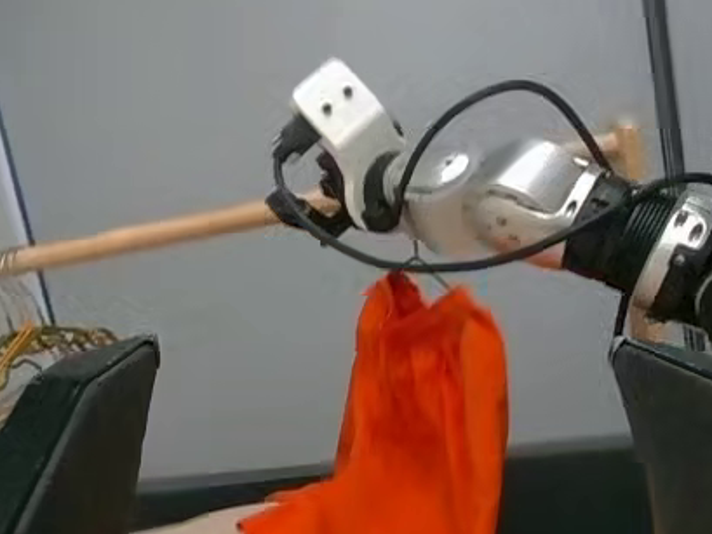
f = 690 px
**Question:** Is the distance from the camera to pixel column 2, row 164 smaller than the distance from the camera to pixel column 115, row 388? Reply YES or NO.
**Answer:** NO

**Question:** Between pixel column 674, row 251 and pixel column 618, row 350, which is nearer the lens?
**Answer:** Pixel column 618, row 350, it seems.

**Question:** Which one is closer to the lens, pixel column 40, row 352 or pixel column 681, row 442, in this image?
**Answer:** Pixel column 681, row 442 is the nearer one.

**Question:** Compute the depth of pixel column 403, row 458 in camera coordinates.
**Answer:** Looks like 63.8 centimetres.

